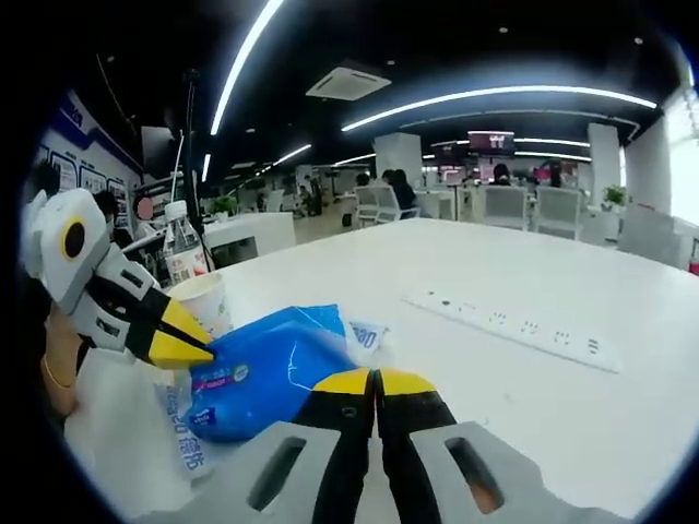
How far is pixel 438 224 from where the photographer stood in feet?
2.706

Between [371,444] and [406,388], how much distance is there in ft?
0.275

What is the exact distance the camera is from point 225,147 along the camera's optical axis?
4134 millimetres

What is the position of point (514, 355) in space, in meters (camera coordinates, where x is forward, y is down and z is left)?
(0.180, 0.086, -0.140)

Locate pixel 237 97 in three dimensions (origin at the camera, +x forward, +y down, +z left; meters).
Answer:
(2.468, -2.678, 2.093)

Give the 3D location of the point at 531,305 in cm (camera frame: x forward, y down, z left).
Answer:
(25.4, 5.2, -21.8)

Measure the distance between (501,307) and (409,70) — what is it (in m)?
3.751

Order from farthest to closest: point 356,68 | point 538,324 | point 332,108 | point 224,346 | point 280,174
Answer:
point 280,174, point 332,108, point 356,68, point 538,324, point 224,346

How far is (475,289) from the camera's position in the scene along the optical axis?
318 mm

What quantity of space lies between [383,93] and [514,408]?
446.5 centimetres

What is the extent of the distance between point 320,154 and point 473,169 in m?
3.430

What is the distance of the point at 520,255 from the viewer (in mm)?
436

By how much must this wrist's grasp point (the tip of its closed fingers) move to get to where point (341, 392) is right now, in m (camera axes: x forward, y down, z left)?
(-0.044, -0.004, 0.023)

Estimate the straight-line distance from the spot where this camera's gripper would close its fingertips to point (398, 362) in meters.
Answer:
0.081

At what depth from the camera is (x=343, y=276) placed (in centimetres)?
41.1

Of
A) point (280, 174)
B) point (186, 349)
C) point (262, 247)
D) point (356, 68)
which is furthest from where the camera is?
point (280, 174)

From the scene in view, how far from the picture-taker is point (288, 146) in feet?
15.242

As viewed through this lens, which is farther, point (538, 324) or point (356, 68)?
point (356, 68)

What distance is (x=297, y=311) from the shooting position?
14.9 cm

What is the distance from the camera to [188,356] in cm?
10.8

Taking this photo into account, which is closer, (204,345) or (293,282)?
(204,345)

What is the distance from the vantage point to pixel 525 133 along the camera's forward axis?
370.4 cm

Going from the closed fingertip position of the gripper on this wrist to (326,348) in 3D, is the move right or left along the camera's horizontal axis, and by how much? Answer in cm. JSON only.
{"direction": "left", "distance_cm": 3.9}

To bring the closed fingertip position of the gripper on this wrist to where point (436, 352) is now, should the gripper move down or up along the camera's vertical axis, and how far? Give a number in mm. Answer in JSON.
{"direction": "down", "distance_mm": 28}

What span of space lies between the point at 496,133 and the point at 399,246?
286.7cm

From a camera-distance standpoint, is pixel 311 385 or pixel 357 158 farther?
pixel 357 158
